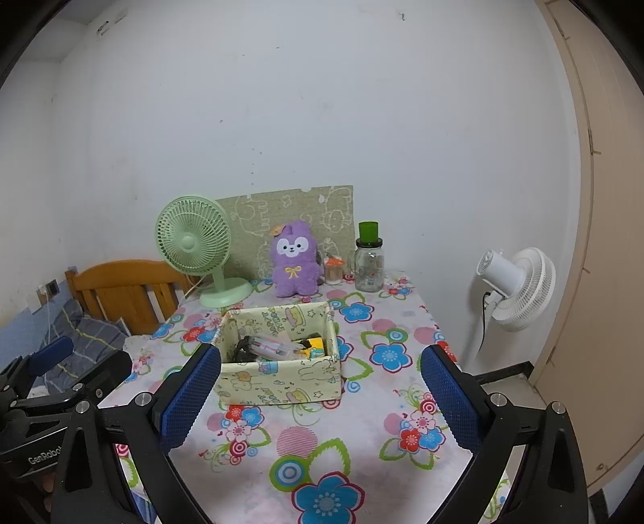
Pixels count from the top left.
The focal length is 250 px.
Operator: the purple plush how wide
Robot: ~12.3 centimeters.
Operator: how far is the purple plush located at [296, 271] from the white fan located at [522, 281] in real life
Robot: ~69.9 centimeters.
